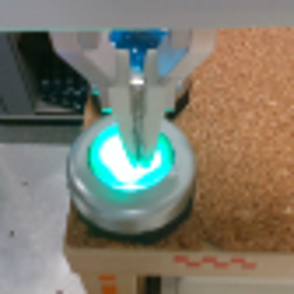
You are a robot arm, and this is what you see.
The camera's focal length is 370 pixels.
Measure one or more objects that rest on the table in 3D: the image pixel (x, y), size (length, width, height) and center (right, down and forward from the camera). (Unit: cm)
1. round silver push light: [113, 194]; [6.4, 5.5, 4.1]; [-0.7, 1.9, 19.7] cm

